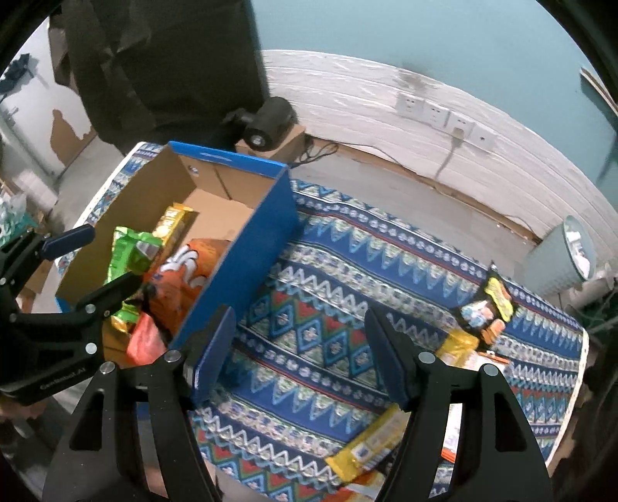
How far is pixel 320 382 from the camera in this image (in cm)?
24.0

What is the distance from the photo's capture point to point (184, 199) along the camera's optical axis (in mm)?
387

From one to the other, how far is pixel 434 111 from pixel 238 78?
2.129 ft

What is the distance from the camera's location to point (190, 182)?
38.3 centimetres

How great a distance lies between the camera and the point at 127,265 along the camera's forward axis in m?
0.250

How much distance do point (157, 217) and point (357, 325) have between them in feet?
1.146

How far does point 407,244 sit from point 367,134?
65.2 cm

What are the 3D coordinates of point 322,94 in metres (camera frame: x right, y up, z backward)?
(0.083, 0.557, -0.716)

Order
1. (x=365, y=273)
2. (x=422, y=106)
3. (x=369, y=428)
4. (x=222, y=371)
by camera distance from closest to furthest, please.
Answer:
1. (x=369, y=428)
2. (x=222, y=371)
3. (x=365, y=273)
4. (x=422, y=106)

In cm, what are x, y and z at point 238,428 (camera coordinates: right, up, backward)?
(-6.9, -20.2, -20.9)

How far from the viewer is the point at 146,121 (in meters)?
0.482

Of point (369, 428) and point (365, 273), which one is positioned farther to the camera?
point (365, 273)

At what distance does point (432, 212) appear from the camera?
755 millimetres

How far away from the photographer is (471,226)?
0.713m

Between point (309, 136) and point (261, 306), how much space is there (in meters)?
0.850

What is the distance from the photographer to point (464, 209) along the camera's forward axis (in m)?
0.742

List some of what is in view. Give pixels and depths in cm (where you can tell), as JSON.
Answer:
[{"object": "blue cardboard box", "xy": [267, 216], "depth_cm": 24.1}, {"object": "long yellow bar", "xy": [367, 448], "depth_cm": 17.3}, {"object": "grey bin", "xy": [560, 258]}, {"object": "orange snack bag", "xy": [185, 278], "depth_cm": 22.1}, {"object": "tablecloth", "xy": [348, 270], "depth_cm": 29.1}, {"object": "black-yellow packet", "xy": [487, 309], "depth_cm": 21.7}]

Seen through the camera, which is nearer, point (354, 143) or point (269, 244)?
point (269, 244)
